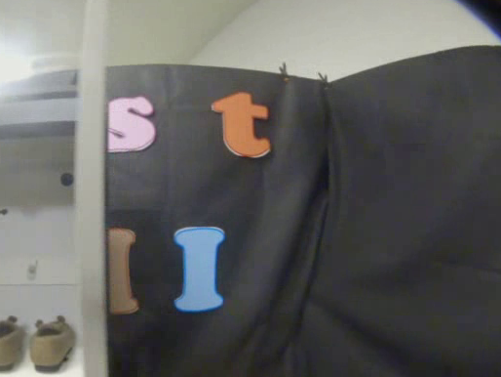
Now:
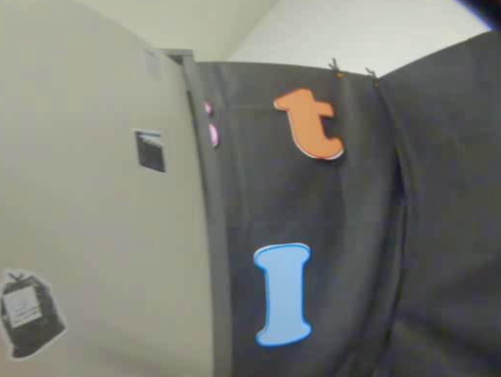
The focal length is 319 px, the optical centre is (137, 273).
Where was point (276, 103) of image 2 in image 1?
[214, 105]
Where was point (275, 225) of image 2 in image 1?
[196, 210]
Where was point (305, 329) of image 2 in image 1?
[217, 300]
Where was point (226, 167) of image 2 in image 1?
[159, 159]
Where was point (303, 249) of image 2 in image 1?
[219, 232]
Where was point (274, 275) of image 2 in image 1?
[191, 252]
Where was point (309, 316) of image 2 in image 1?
[221, 290]
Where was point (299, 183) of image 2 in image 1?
[224, 176]
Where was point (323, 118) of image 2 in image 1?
[255, 120]
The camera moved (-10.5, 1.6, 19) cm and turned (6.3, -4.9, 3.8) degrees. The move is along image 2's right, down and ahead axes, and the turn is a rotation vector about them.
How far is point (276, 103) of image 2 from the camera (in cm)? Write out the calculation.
Same point in image 1: (214, 105)
Lens distortion: too large to triangulate
Depth by eye ≈ 71.2 cm
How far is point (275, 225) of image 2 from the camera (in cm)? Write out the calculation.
Same point in image 1: (196, 210)
Lens distortion: too large to triangulate
Depth by eye ≈ 76.2 cm
